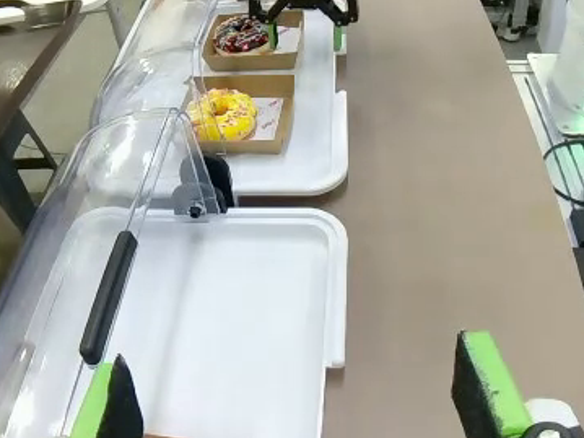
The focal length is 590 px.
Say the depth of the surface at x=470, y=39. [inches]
33.7 in
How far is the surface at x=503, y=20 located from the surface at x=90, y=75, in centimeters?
176.9 cm
